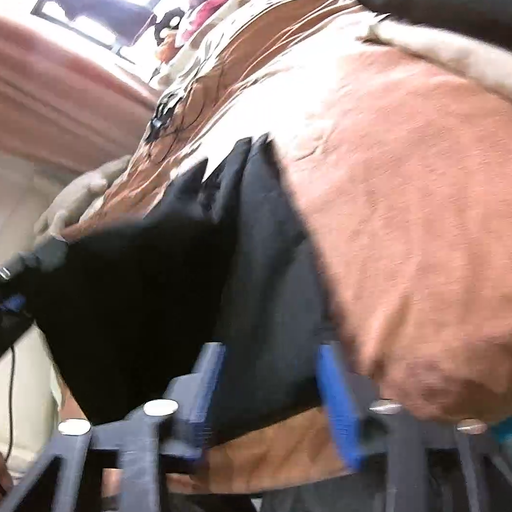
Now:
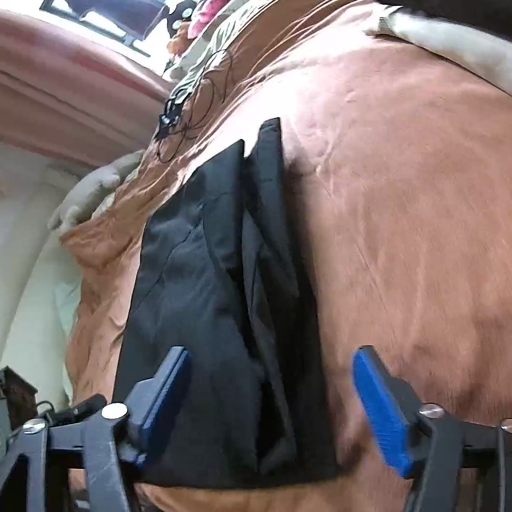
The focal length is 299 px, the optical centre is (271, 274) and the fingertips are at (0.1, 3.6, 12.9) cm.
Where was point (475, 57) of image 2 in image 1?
[453, 57]
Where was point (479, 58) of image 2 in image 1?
[456, 58]
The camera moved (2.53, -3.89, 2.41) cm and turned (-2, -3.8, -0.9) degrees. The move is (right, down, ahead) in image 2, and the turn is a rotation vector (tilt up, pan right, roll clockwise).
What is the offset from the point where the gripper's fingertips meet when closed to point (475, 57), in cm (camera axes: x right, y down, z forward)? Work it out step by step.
In image 1: (453, 57)
Lens distortion: too large to triangulate
Estimated depth ≈ 11.9 cm
Right of the camera ≈ 13.2 cm
Down from the camera ≈ -14.0 cm
From the fingertips = (right, down, depth) − fingertips = (13.2, -14.0, 11.9) − (0.1, 3.6, 12.9) = (13.1, -17.6, -1.0) cm
Between the fingers? no
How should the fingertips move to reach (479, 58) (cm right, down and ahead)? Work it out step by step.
In image 1: (456, 58)
Lens distortion: too large to triangulate
Estimated depth ≈ 11.6 cm
Right of the camera ≈ 13.2 cm
Down from the camera ≈ -13.7 cm
From the fingertips = (right, down, depth) − fingertips = (13.2, -13.7, 11.6) − (0.1, 3.6, 12.9) = (13.1, -17.3, -1.3) cm
Between the fingers? no
